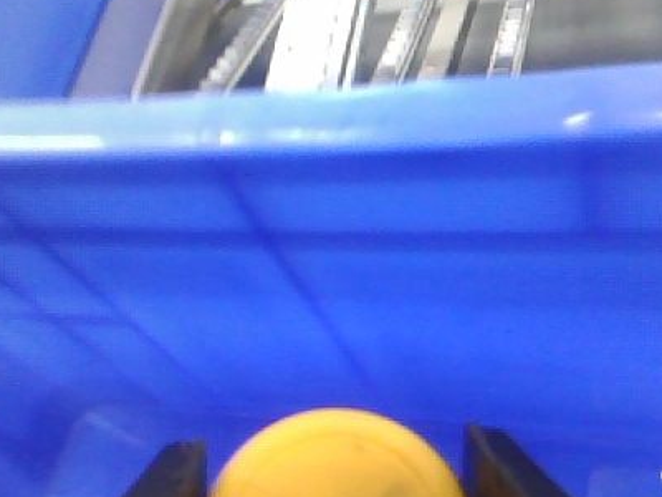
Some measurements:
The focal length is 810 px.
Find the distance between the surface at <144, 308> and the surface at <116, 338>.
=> 2.9 cm
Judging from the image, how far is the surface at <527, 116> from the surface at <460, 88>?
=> 1.3 cm
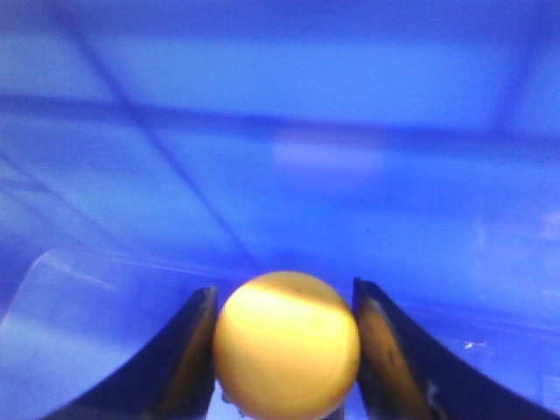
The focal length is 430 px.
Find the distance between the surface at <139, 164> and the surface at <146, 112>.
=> 2.6 cm
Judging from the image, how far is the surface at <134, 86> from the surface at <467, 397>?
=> 7.4 cm
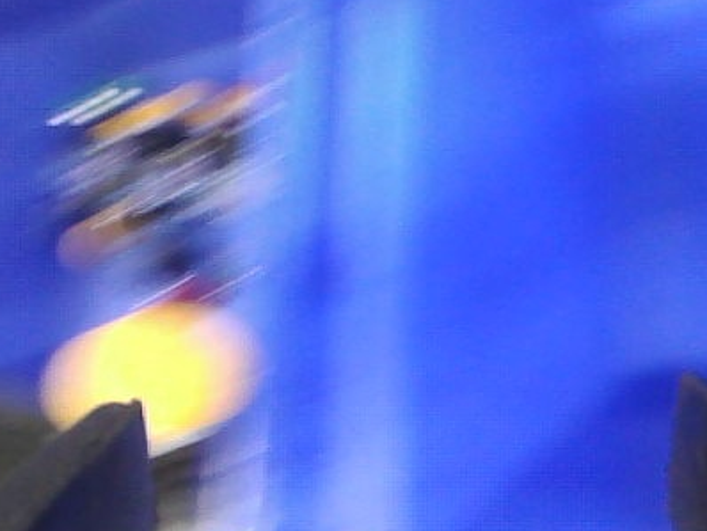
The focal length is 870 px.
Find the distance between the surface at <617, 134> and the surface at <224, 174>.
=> 26.6 cm
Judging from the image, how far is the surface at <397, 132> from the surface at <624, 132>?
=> 14.5 cm
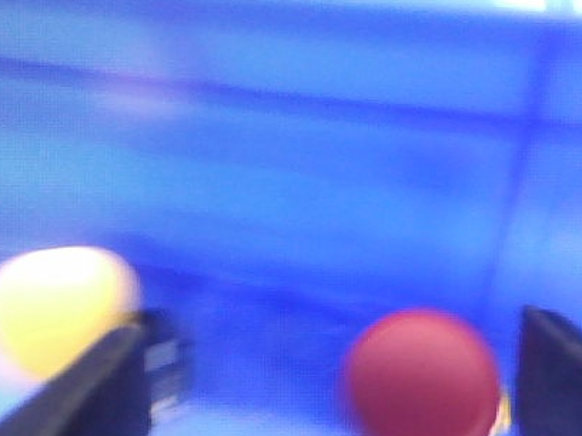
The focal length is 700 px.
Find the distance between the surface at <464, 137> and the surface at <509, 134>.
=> 0.9 cm
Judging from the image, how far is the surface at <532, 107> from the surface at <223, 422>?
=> 16.1 cm
